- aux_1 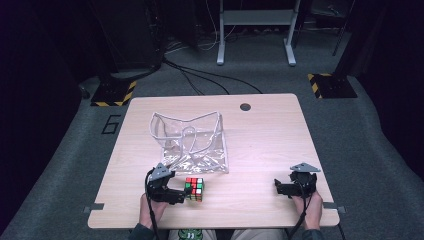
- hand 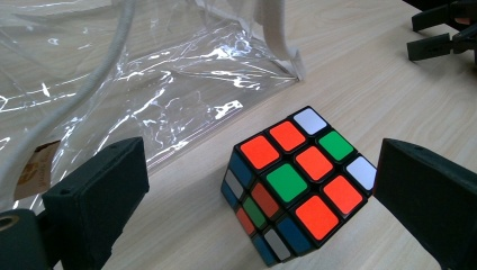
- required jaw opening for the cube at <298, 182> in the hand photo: 7.8 cm
